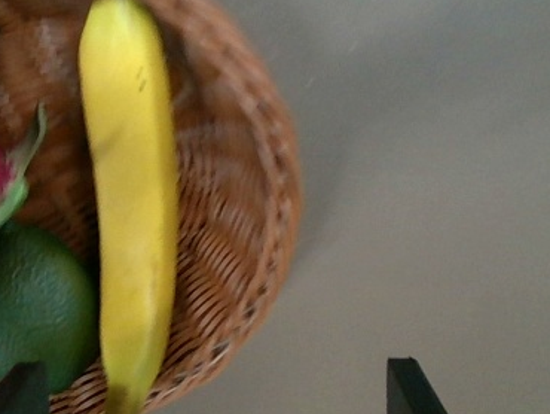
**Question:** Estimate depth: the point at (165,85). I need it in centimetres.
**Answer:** roughly 24.8 cm

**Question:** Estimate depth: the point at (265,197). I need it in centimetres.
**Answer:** roughly 26.7 cm

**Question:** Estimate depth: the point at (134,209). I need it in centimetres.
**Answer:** roughly 26.9 cm

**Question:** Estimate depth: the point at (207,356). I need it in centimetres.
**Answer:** roughly 29.4 cm

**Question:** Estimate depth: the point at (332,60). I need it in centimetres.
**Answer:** roughly 31.1 cm

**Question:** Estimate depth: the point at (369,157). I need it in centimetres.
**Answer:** roughly 33.5 cm

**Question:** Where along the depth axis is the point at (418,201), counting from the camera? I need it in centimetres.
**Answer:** roughly 35.0 cm

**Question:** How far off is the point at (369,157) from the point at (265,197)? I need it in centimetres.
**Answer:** roughly 9.3 cm

